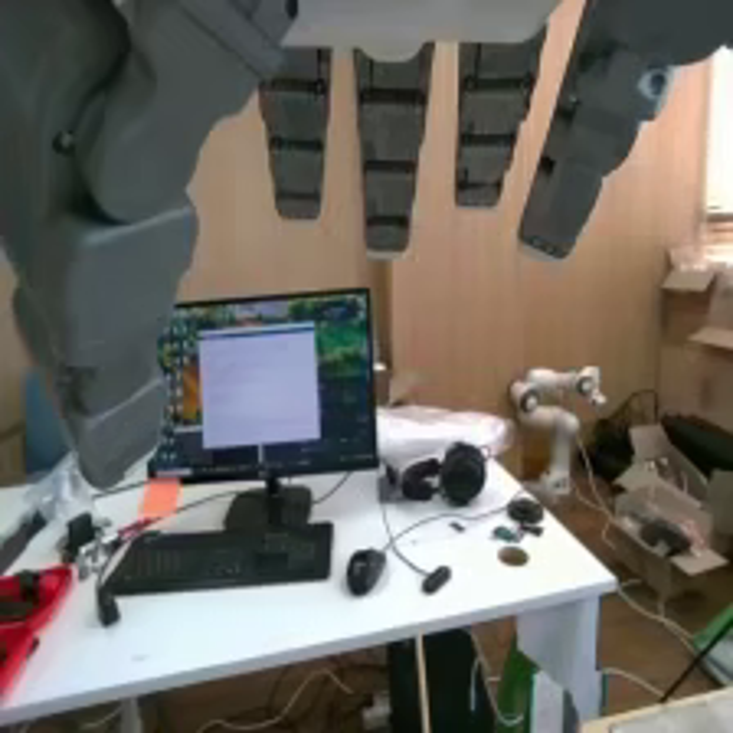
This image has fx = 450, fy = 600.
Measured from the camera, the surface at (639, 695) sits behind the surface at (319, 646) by 0.8 meters.
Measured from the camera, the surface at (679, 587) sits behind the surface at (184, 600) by 1.0 meters.
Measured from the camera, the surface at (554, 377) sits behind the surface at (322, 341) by 1.6 meters.
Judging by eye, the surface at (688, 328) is 2.8 meters from the camera.
